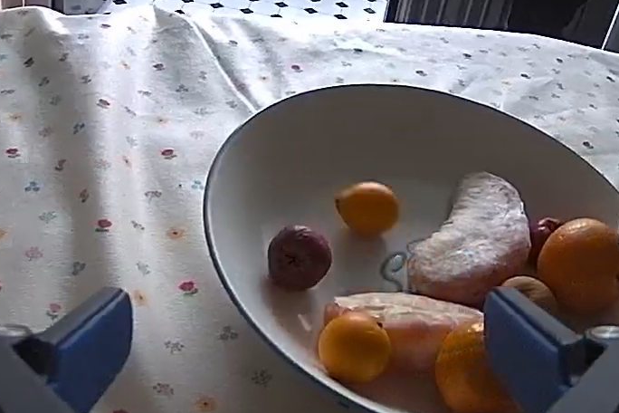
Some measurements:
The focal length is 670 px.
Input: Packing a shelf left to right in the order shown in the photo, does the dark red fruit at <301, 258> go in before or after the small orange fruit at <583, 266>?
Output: before
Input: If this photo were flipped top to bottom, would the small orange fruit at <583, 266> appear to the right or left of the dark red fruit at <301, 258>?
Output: right
